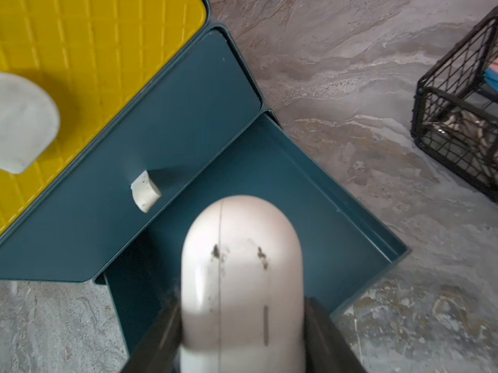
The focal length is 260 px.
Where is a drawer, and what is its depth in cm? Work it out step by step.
Position in the image: (201, 102)
Edges: (22, 279), (239, 64)
Span in pixels = sqrt((239 - 22)^2 + (279 - 64)^2) = 305 px
Actual span: about 17.8 cm
Distance from the camera = focal length * actual span / span in pixels = 260 * 17.8 / 305 = 15.2 cm
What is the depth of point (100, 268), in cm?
19.5
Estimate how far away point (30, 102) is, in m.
0.098
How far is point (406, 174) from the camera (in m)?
0.207
